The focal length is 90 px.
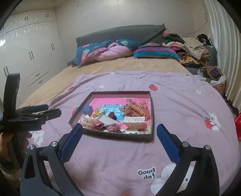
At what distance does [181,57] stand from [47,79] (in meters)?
3.02

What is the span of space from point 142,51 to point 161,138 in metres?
1.21

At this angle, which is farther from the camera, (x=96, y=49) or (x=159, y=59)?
(x=96, y=49)

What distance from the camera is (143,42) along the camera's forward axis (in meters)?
1.66

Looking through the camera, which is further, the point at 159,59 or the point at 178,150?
the point at 159,59

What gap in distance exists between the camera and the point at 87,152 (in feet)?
0.80

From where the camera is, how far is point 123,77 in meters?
0.65

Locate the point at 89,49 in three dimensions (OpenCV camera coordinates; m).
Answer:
(-0.456, -0.752, 1.203)

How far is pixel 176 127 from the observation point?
0.26m

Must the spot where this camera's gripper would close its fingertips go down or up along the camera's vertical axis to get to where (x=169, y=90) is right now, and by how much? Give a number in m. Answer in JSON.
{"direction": "up", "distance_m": 0.083}

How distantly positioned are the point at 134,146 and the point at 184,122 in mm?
201

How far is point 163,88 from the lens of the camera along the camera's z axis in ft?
1.50

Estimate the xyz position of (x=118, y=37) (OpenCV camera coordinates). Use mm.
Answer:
(-30, -1362, 1720)

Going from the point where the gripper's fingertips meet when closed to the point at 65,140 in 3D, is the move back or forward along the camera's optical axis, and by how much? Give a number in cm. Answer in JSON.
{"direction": "back", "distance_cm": 5.7}

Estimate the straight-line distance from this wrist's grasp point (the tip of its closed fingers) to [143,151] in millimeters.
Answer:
163

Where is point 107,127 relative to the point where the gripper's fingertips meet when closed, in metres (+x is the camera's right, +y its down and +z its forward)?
(-0.040, 0.052, 0.153)

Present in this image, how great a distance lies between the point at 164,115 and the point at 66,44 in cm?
302.1

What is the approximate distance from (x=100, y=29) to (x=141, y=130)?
2.42m

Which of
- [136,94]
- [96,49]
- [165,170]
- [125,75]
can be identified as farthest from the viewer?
[96,49]

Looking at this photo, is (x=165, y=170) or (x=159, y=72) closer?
(x=165, y=170)

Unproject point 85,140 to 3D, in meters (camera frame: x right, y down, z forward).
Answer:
(-0.117, 0.144, 0.281)

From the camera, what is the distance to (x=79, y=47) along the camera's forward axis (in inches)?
50.33

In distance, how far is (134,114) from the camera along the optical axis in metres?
0.32

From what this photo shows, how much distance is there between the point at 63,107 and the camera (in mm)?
451

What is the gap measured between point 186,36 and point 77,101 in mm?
2401

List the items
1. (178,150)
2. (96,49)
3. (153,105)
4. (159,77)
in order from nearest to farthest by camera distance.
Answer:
(178,150) < (153,105) < (159,77) < (96,49)

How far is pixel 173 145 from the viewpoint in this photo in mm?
67
